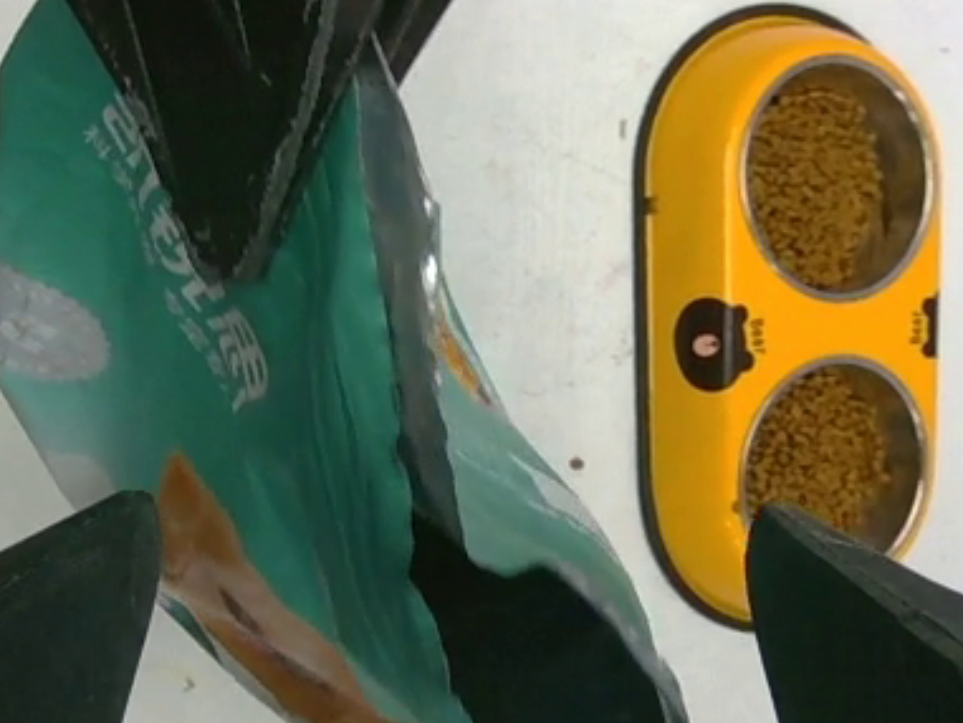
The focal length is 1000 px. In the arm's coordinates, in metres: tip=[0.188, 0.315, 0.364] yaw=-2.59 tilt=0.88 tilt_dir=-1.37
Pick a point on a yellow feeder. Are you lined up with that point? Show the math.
Yellow feeder: pixel (734, 324)
Going straight down, the gripper lands at: (173, 390)
Offset right in the image: about 0.291 m
Offset up in the image: about 0.034 m
Image right, in the arm's axes = (cos(yaw), sin(yaw)) = (cos(-2.59), sin(-2.59)) = (-0.852, -0.524)
Image up, in the arm's axes = (-sin(yaw), cos(yaw)) = (0.524, -0.852)
Move = offset right * image right + offset up * image up = 0.291 * (-0.852, -0.524) + 0.034 * (0.524, -0.852) = (-0.230, -0.181) m
New position = tip + move = (0.188, 0.315) + (-0.230, -0.181) = (-0.042, 0.134) m
Length of the move = sqrt((-0.230)^2 + (-0.181)^2) = 0.293 m
Lined up (within 0.02 m)? 0.293 >= 0.02, so no
